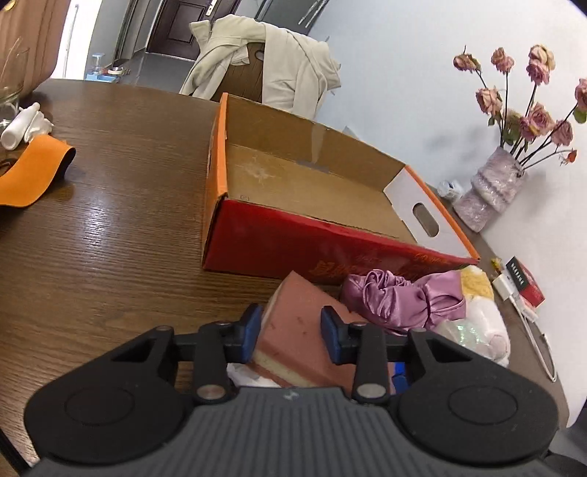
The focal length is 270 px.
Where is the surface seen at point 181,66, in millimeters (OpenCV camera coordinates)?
(-1518, -2437, 2950)

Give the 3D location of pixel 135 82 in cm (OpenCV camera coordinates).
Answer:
(-160.7, -167.0, 210.2)

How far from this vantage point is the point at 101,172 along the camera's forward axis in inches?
8.39

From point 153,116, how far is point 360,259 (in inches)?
13.25

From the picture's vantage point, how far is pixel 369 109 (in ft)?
4.123

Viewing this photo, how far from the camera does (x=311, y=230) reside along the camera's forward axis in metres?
0.187

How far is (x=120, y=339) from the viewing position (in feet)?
0.441

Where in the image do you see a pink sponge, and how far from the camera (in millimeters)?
[294,323], 141 millimeters

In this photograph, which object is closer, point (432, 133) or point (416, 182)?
point (416, 182)

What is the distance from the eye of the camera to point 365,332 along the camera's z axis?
0.312ft

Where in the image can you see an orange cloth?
(33,173)

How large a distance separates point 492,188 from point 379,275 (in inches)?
24.11

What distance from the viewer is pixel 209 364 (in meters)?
0.072

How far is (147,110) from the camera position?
328 millimetres

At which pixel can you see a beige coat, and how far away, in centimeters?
[291, 68], 84.1 centimeters

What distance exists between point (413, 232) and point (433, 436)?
0.398m

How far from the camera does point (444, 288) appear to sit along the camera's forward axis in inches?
7.92

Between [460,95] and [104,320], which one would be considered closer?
[104,320]

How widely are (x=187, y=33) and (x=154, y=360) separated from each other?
181.17 inches

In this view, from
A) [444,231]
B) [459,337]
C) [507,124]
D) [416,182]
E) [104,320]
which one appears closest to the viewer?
[104,320]

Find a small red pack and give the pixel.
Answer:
(528, 286)
